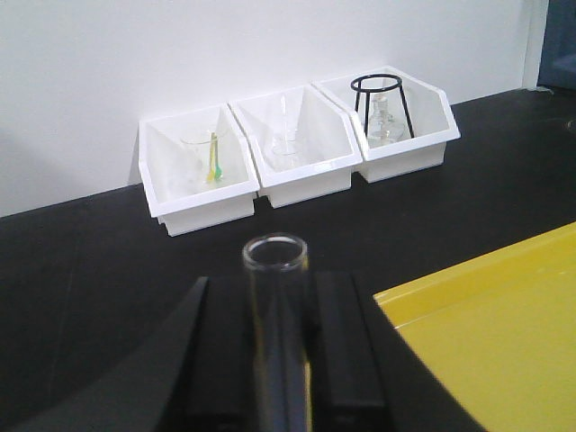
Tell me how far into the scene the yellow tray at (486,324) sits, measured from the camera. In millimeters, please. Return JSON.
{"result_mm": 444}
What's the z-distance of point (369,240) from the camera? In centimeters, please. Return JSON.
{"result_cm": 58.7}
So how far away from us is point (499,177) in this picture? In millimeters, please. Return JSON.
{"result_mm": 671}
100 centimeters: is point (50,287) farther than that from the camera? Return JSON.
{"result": false}
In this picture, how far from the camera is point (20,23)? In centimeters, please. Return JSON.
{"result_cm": 66.2}
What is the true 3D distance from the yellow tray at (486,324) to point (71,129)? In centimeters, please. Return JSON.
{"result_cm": 67.9}
